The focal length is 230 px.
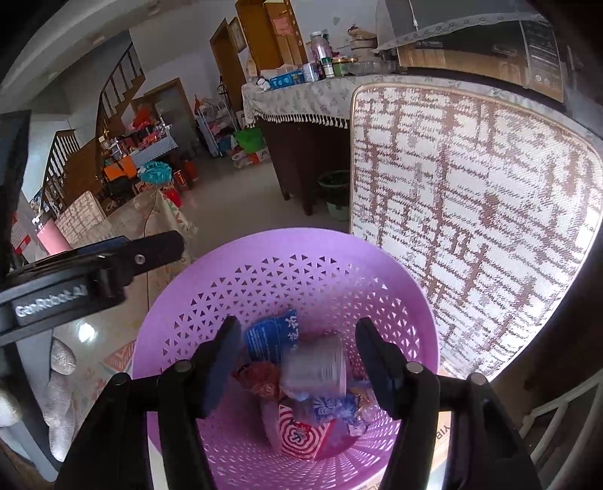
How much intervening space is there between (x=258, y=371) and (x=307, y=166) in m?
1.376

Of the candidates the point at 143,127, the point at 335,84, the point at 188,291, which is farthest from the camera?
the point at 143,127

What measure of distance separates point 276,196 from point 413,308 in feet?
6.323

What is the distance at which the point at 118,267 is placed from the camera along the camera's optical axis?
0.258 ft

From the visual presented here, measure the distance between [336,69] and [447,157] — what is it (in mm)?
821

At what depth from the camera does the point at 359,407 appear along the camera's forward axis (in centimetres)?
20.7

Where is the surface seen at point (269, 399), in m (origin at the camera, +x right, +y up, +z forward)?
(-0.032, -0.162, 0.232)

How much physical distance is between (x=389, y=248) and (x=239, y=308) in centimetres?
28.0

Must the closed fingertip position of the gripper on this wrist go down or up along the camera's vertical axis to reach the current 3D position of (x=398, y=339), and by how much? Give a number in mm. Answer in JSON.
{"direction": "down", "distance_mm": 30}

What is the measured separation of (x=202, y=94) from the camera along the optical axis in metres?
3.544

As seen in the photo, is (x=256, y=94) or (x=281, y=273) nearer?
(x=281, y=273)

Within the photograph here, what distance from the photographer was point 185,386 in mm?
65

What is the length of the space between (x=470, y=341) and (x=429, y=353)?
28.4 centimetres

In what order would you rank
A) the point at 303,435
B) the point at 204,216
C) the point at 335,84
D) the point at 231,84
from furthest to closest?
the point at 231,84
the point at 204,216
the point at 335,84
the point at 303,435

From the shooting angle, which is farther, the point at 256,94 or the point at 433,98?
the point at 256,94

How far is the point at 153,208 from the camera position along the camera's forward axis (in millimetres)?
436

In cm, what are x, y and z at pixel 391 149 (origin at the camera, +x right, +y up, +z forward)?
(14.0, 16.6, 29.9)

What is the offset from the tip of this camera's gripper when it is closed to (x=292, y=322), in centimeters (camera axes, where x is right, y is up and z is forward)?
(-0.7, -3.6, 13.6)

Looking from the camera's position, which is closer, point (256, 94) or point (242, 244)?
point (242, 244)

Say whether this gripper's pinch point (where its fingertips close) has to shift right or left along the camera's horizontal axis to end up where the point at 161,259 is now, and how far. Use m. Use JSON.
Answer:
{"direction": "left", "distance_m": 0.078}

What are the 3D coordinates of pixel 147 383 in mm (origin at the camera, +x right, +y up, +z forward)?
(-57, -47, 65)

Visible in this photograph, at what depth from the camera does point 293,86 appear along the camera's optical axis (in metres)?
0.850

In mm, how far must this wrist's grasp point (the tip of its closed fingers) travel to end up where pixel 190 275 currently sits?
120

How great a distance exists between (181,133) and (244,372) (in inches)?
201.53

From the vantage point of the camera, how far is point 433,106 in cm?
21.1

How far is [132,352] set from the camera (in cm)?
16.9

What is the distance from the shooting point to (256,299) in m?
0.255
